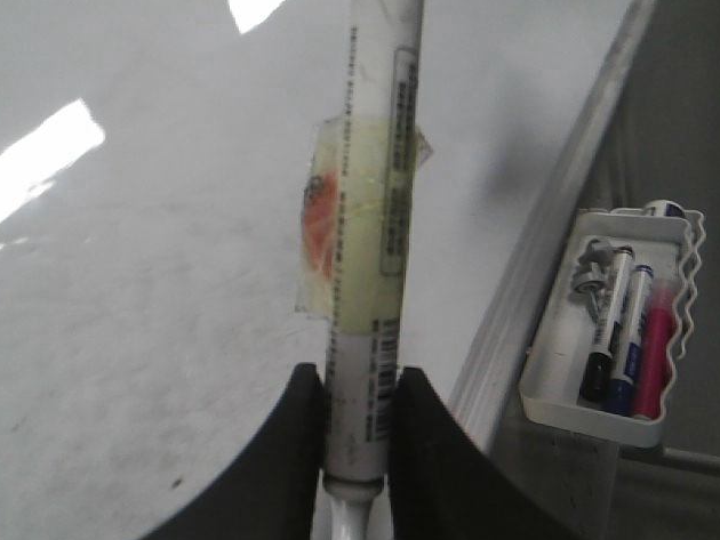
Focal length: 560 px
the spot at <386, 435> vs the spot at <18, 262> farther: spot at <18, 262>
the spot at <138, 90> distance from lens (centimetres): 21.7
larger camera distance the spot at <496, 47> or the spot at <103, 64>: spot at <496, 47>
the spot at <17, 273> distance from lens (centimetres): 16.8
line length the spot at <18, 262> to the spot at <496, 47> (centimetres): 29.0
